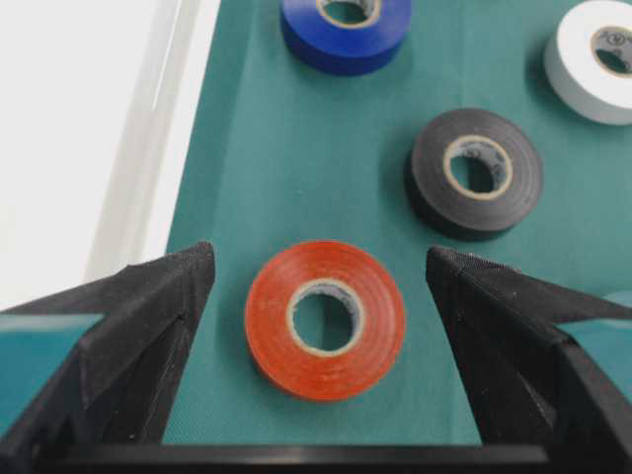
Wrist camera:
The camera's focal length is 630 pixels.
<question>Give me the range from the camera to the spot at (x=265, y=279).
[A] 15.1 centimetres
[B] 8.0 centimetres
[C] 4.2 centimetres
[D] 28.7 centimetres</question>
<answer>[D]</answer>
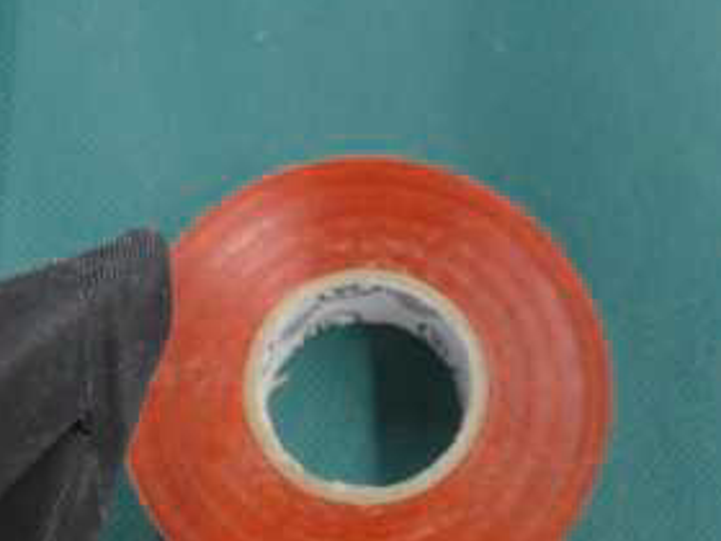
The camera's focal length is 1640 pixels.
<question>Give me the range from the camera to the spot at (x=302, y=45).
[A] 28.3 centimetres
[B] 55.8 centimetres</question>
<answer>[A]</answer>
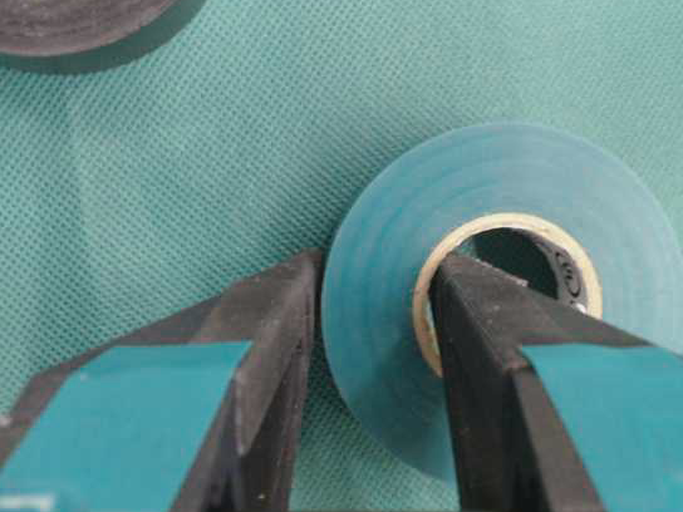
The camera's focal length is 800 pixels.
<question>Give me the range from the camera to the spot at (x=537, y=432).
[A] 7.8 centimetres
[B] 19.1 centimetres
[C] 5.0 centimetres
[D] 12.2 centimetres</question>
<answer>[A]</answer>
